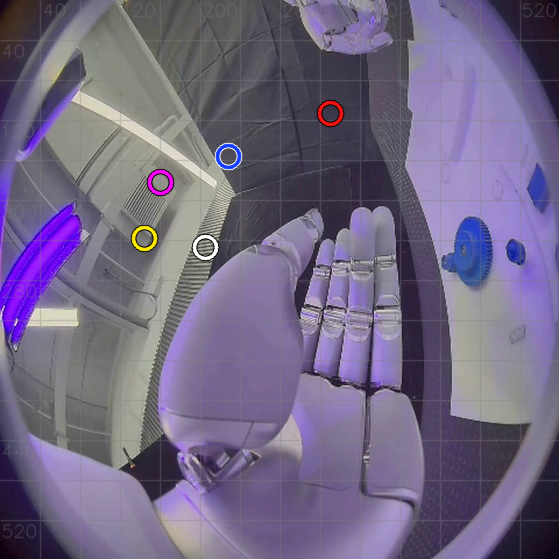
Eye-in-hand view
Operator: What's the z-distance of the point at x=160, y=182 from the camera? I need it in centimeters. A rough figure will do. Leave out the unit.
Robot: 139
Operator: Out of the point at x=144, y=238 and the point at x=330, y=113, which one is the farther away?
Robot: point at x=144, y=238
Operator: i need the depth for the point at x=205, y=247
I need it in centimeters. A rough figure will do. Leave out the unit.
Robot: 121
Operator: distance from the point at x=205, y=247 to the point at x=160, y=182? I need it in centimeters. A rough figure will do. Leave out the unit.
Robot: 109
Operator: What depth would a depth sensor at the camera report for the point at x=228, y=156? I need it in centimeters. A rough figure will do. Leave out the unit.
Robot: 109
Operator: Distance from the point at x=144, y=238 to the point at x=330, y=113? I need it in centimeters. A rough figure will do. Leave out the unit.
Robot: 205
